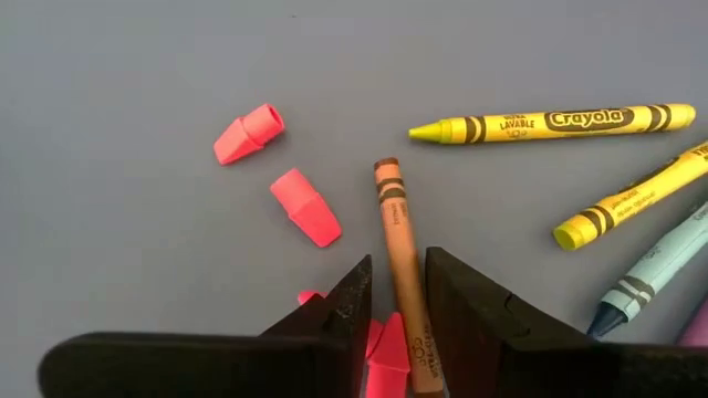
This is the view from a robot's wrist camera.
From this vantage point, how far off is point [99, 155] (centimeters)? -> 12.3
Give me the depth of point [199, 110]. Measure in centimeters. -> 12.8
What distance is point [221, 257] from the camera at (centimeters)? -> 11.2
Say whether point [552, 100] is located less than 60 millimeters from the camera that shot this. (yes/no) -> no
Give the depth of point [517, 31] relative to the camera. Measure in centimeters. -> 13.4
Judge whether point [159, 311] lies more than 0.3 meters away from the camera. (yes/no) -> no
